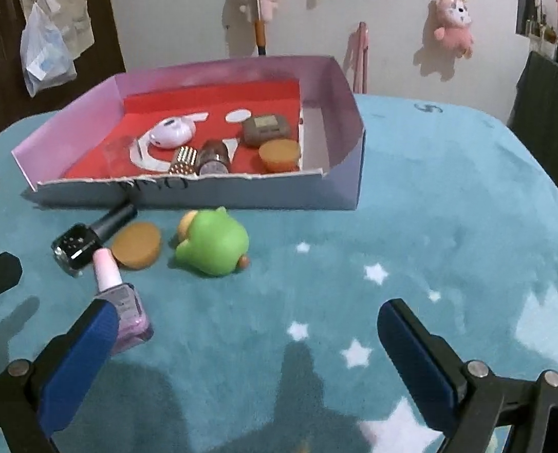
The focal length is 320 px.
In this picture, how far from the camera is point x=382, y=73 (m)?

1.105

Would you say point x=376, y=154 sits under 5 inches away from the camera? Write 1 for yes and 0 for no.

0

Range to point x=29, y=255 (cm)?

21.2

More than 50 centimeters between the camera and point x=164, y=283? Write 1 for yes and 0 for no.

0

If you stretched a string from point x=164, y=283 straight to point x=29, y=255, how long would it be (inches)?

5.6

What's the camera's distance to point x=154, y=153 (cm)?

31.9

